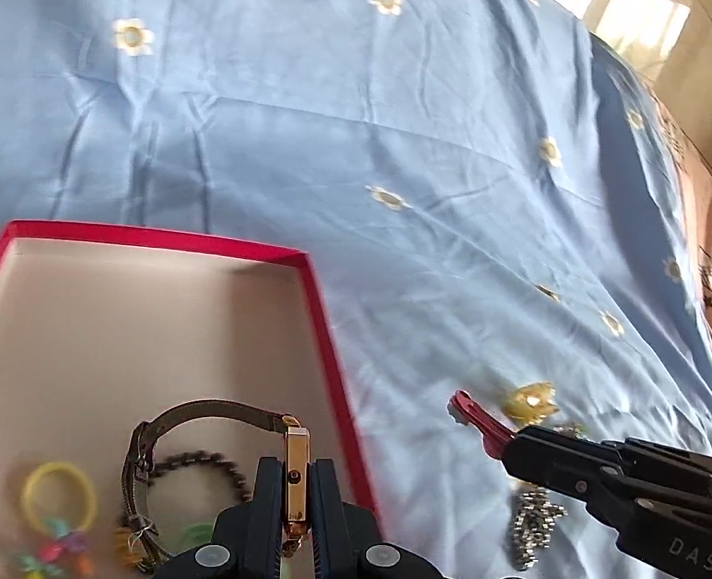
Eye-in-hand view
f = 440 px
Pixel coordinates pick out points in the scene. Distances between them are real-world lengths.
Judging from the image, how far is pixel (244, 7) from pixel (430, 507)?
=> approximately 0.517 m
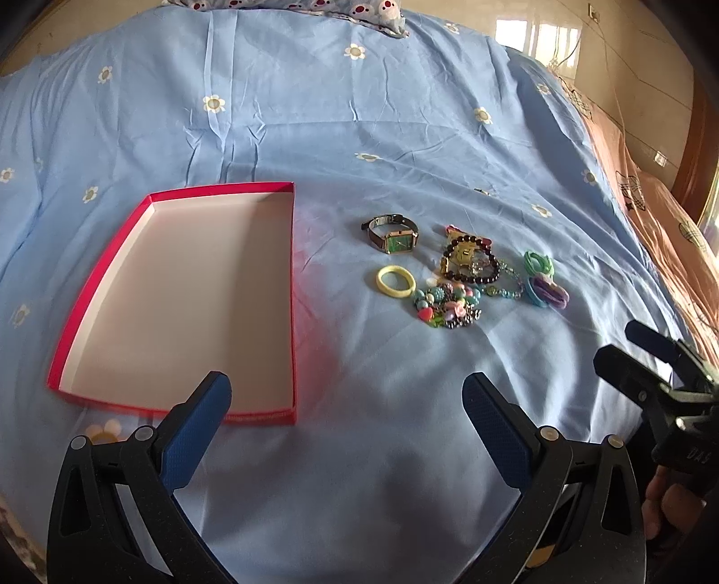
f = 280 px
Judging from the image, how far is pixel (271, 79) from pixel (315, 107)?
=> approximately 0.116 m
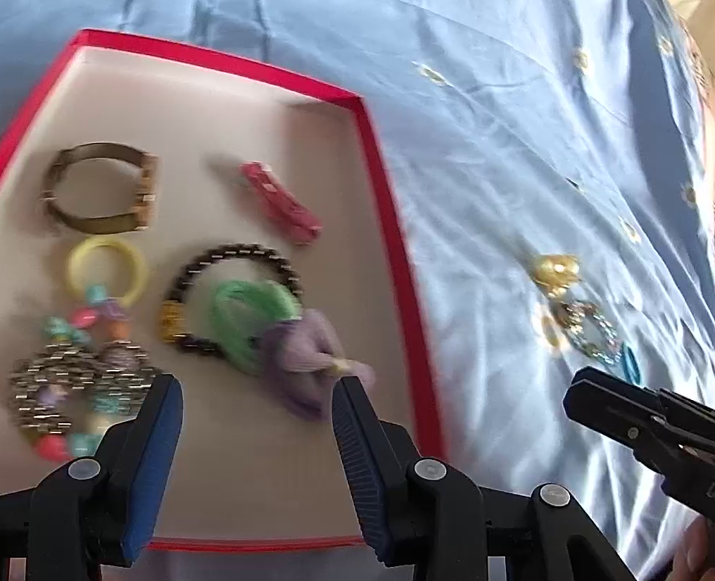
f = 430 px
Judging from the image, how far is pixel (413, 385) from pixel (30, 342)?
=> approximately 0.171 m
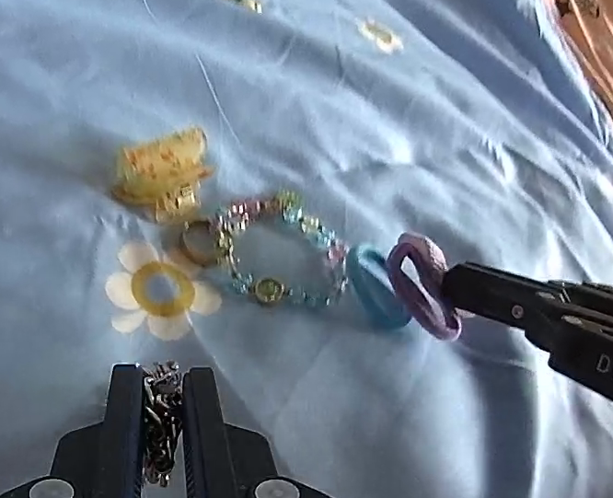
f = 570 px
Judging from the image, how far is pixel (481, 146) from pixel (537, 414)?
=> approximately 0.212 m
